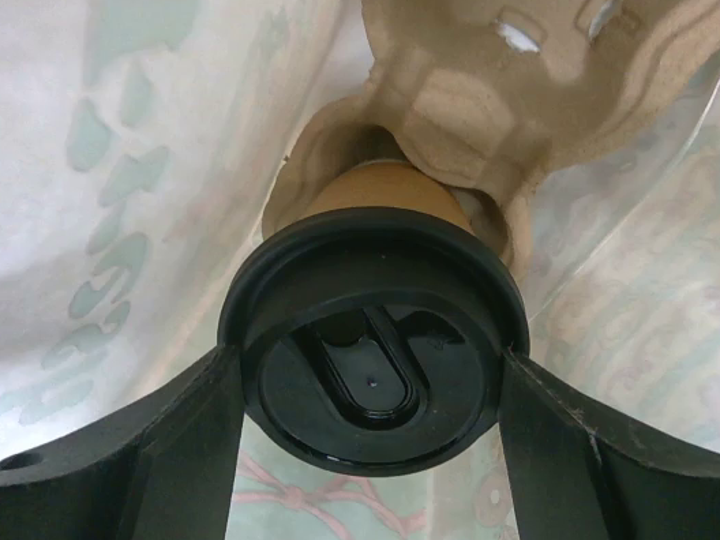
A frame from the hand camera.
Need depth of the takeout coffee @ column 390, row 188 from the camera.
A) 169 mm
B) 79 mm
A)
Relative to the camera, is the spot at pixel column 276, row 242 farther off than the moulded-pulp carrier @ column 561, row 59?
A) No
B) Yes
A)
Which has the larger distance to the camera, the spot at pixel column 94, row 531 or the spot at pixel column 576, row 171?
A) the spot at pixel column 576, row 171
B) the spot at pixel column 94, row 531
A)
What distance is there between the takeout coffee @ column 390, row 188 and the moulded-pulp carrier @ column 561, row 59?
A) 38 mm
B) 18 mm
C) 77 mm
C)
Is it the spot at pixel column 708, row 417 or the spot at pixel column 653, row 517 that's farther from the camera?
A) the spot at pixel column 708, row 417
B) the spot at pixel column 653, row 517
A)
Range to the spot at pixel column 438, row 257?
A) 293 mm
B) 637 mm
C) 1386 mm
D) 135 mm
D)
